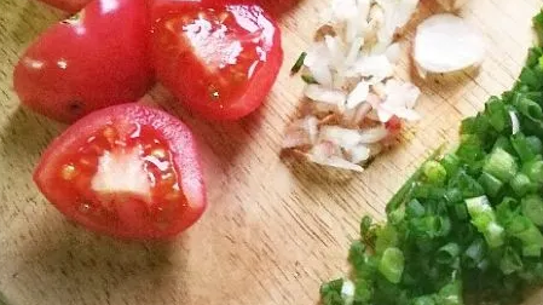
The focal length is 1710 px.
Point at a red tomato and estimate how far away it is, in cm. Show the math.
Location: (125, 173)
Endpoints: (39, 162), (204, 183)
Size in the image = √((204 − 39)² + (183 − 162)²) = 166 px
True size ≈ 4.2 cm
Depth = focal length × true size ÷ size in the image = 1710 × 4.2 ÷ 166 = 43.3 cm
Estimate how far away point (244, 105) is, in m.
0.45
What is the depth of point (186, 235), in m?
0.44
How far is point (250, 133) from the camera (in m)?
0.46
